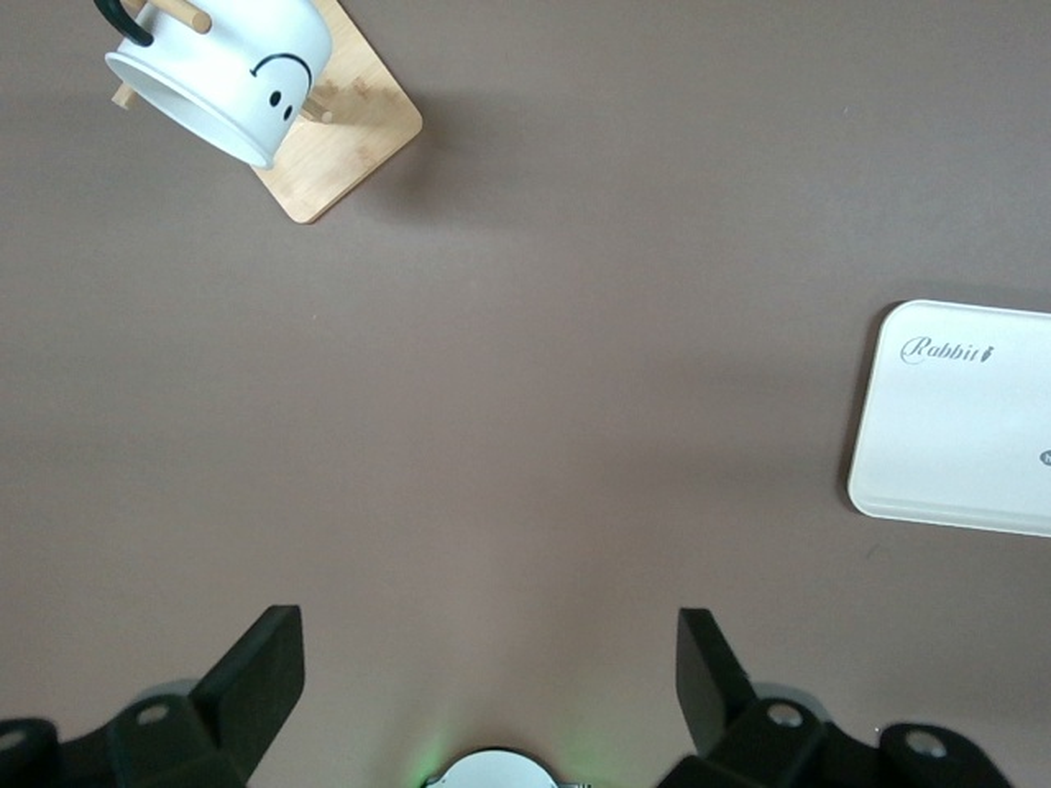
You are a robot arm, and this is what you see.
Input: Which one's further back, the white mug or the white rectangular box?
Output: Looks like the white rectangular box.
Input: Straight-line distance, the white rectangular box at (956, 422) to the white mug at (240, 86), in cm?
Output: Best guess: 67.9 centimeters.
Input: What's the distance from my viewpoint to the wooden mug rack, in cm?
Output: Maybe 60.5 centimeters.
